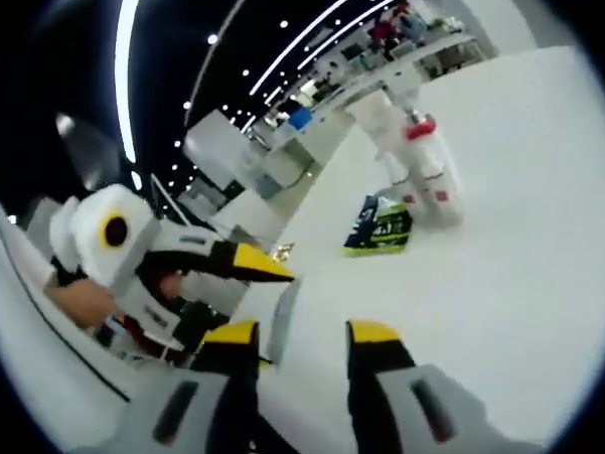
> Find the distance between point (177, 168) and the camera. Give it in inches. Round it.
178 inches.
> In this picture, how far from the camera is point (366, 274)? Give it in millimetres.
290 millimetres.
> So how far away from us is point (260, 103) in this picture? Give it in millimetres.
4652 millimetres.
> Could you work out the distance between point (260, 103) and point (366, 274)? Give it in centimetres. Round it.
556 centimetres.
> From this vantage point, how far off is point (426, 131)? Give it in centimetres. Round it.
19 centimetres.
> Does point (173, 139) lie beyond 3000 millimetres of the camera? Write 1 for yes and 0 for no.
1
